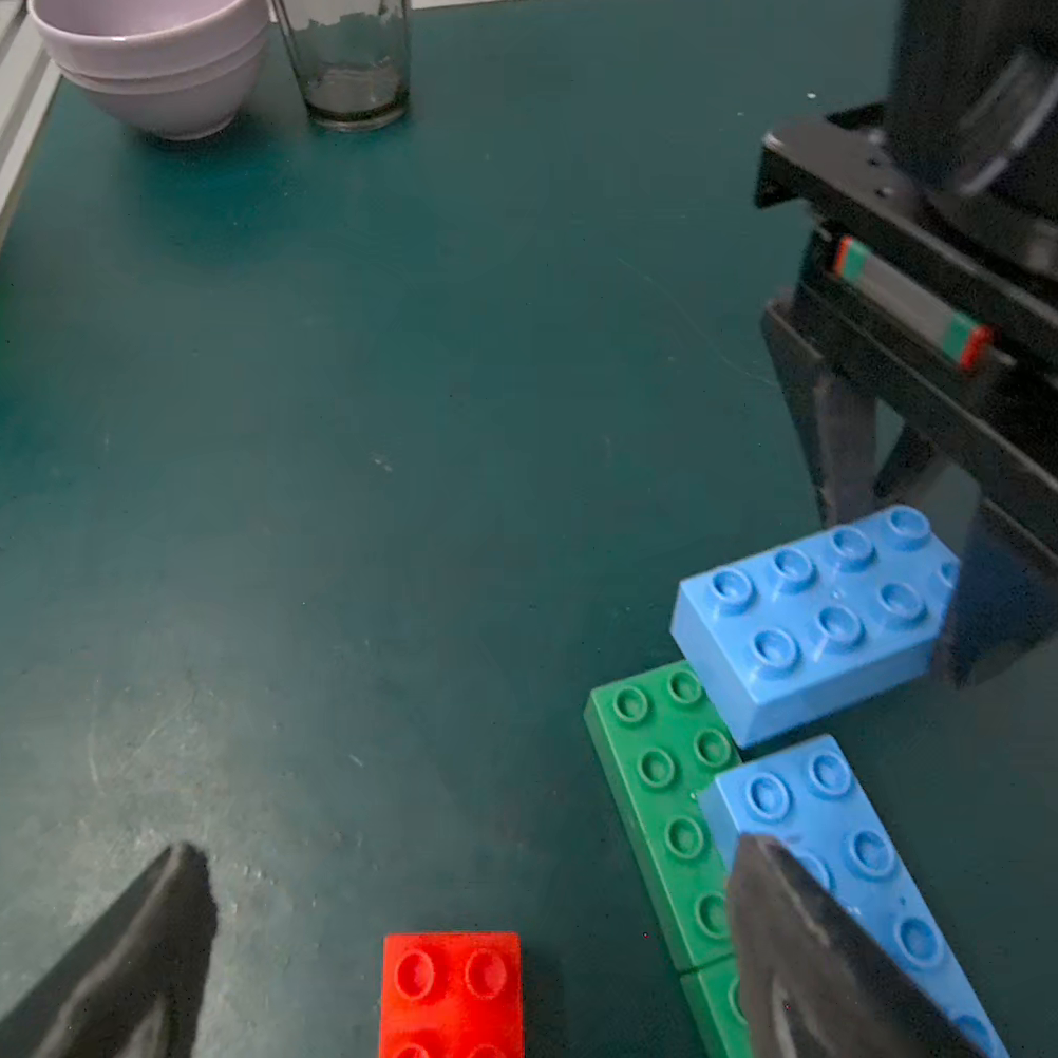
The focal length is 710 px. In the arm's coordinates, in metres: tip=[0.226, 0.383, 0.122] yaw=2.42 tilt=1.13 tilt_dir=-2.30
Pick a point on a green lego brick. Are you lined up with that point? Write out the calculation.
Green lego brick: at (650, 718)
Where the gripper would land if lowered straight down: (454, 979)
Error right in the image: about 0.055 m
Error up in the image: about 0.056 m
Image right, in the arm's axes = (cos(yaw), sin(yaw)) = (cos(2.42), sin(2.42)) = (-0.751, 0.661)
Image up, in the arm's axes = (-sin(yaw), cos(yaw)) = (-0.661, -0.751)
Move = error right * image right + error up * image up = 0.055 * (-0.751, 0.661) + 0.056 * (-0.661, -0.751) = (-0.078, -0.006) m
Goal = tip + move = (0.226, 0.383) + (-0.078, -0.006) = (0.148, 0.377) m
Length of the move = sqrt((-0.078)^2 + (-0.006)^2) = 0.078 m
Lined up (within 0.02 m)? 0.078 >= 0.02, so no
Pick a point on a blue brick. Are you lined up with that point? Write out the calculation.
Blue brick: at (806, 626)
Where the gripper would land if lowered straight down: (454, 979)
Error right in the image: about 0.081 m
Error up in the image: about 0.061 m
Image right, in the arm's axes = (cos(yaw), sin(yaw)) = (cos(2.42), sin(2.42)) = (-0.751, 0.661)
Image up, in the arm's axes = (-sin(yaw), cos(yaw)) = (-0.661, -0.751)
Move = error right * image right + error up * image up = 0.081 * (-0.751, 0.661) + 0.061 * (-0.661, -0.751) = (-0.101, 0.008) m
Goal = tip + move = (0.226, 0.383) + (-0.101, 0.008) = (0.125, 0.391) m
Length of the move = sqrt((-0.101)^2 + 0.008^2) = 0.101 m
Lined up (within 0.02 m)? 0.101 >= 0.02, so no
